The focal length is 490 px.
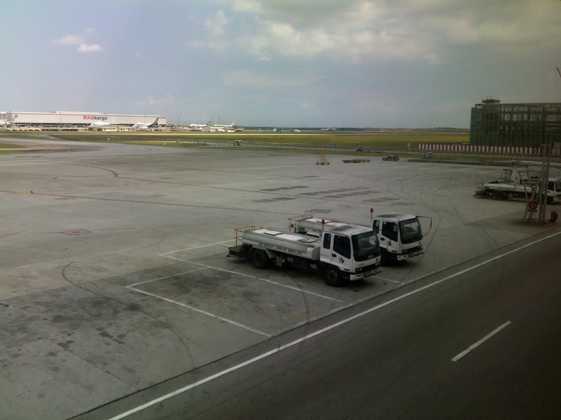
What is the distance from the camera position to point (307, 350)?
48.1 ft

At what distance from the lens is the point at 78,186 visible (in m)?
53.0

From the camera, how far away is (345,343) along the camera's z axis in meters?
15.1

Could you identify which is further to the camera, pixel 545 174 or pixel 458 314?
pixel 545 174

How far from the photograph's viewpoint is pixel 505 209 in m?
42.7

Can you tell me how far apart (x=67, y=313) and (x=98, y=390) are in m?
6.06

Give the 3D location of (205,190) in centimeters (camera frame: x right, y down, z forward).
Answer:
(-784, -210, 5119)

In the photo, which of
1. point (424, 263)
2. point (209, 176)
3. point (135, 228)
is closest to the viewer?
point (424, 263)

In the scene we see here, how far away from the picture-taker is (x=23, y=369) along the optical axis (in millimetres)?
13328

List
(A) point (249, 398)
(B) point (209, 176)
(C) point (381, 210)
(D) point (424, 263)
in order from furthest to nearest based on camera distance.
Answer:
(B) point (209, 176) > (C) point (381, 210) > (D) point (424, 263) > (A) point (249, 398)

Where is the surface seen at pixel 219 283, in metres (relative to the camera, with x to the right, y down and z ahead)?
(-2.68, 3.21, 21.42)

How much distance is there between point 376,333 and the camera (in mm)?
15977

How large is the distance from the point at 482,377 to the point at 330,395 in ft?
13.7

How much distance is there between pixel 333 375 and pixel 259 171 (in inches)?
2300

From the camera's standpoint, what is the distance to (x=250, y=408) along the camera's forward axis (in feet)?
36.8

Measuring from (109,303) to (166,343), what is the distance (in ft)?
14.9

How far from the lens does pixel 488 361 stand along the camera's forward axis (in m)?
13.7

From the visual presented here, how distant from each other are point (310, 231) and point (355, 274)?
533cm

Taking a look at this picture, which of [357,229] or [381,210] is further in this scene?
[381,210]

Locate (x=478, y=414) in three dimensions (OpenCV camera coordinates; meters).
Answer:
(4.43, 4.59, 10.94)

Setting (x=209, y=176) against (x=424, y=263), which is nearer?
(x=424, y=263)

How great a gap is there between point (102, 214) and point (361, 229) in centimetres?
2352

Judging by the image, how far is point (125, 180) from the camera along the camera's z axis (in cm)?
5862
